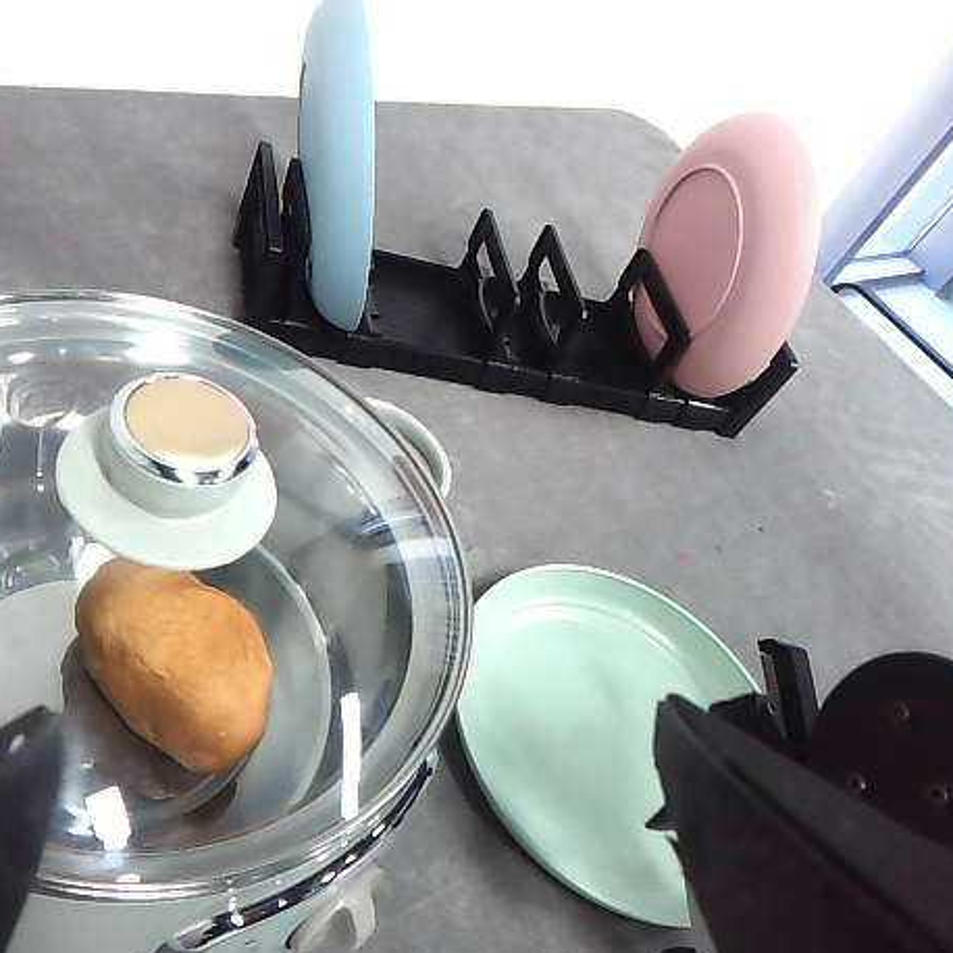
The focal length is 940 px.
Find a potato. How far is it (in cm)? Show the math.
Pixel: (175, 650)
Opposite edges: (79, 595), (266, 719)
Apparent size = sqrt((266 - 79)**2 + (719 - 595)**2) = 224 px
Actual size ~ 8.7 cm
Distance = focal length * actual size / apparent size = 940 * 8.7 / 224 = 36.5 cm
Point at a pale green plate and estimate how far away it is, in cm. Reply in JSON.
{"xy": [579, 654], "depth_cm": 55.7}
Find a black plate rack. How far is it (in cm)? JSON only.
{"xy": [462, 323], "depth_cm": 71.8}
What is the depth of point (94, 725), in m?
0.39
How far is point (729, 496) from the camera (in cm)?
70.9
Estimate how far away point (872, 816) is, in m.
0.09
